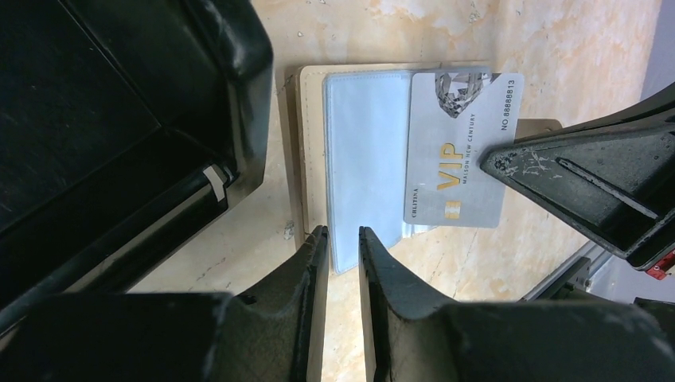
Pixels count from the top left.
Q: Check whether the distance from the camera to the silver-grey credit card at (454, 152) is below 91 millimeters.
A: No.
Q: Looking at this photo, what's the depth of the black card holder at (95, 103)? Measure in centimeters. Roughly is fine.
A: ~10 centimeters.
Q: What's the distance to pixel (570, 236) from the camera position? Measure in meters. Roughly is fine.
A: ~0.43 meters.
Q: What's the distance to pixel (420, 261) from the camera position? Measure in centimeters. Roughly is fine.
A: ~23 centimeters.
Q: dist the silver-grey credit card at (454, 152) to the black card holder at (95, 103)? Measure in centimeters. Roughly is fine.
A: ~16 centimeters.
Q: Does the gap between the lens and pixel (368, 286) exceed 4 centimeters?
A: Yes.
